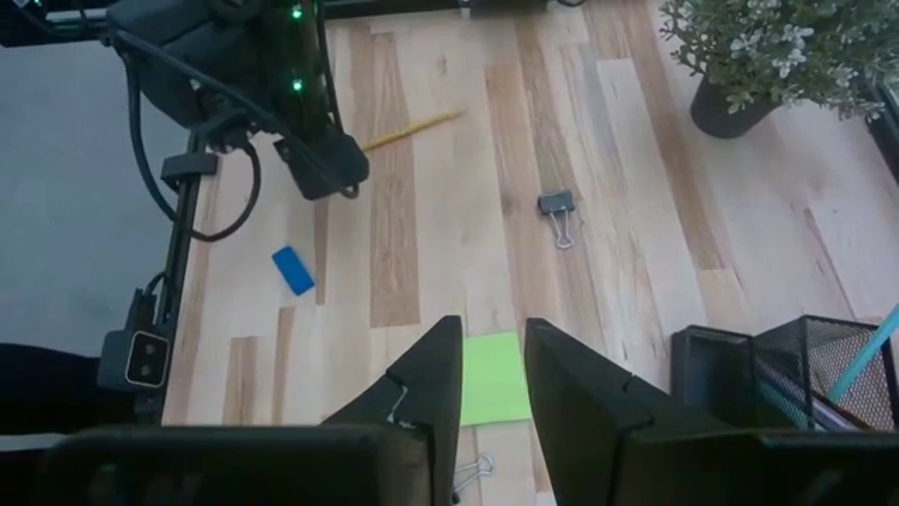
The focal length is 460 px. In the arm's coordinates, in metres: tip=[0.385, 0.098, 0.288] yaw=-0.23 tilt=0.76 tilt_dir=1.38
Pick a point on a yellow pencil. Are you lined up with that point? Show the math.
Yellow pencil: at (415, 127)
Going straight down, the gripper lands at: (476, 414)
Error right in the image ≈ -0.062 m
Error up in the image ≈ 0.303 m
Image right, in the arm's axes = (cos(yaw), sin(yaw)) = (cos(-0.23), sin(-0.23)) = (0.974, -0.228)
Image up, in the arm's axes = (-sin(yaw), cos(yaw)) = (0.228, 0.974)
Move = error right · image right + error up · image up = -0.062 · (0.974, -0.228) + 0.303 · (0.228, 0.974) = (0.009, 0.309) m
New position = tip + move = (0.385, 0.098) + (0.009, 0.309) = (0.394, 0.407) m
Distance to move = √(0.009² + 0.309²) = 0.309 m
Lined up (within 0.02 m)? 0.309 ≥ 0.02, so no
